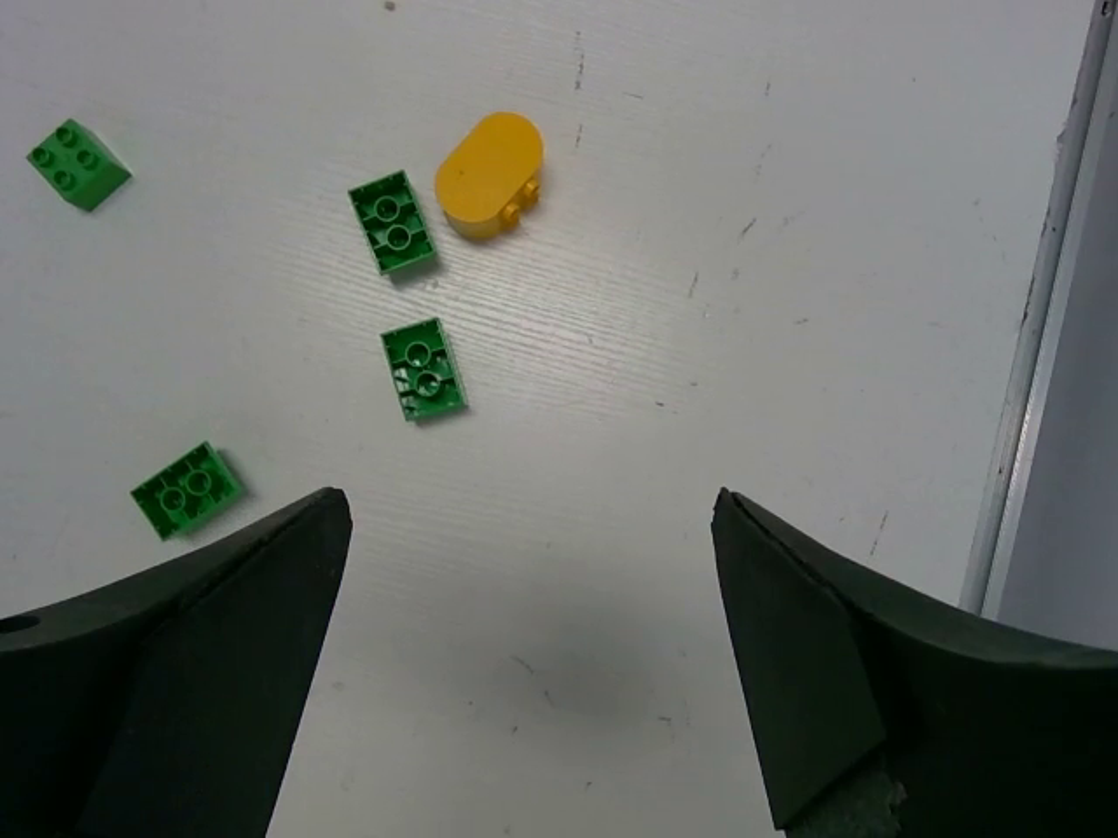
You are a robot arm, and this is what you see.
Please work out how wide the yellow block is.
=> 65 millimeters
How far is the yellow block at (486, 182) away from the green brick at (72, 157)?
=> 220 millimeters
